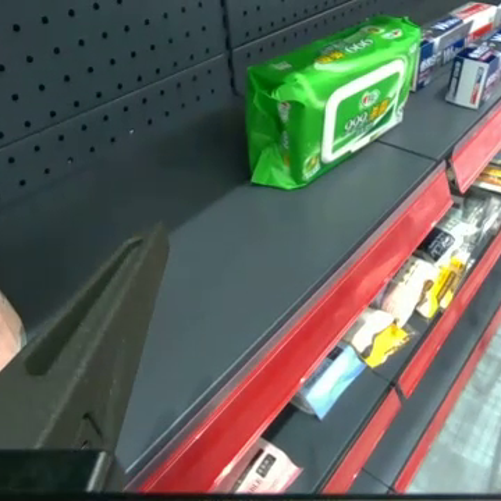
Is the green wipes pack under 5 centimetres wide?
=> no
In which horizontal direction must the green wipes pack be translated to be centred in the frame?
=> left
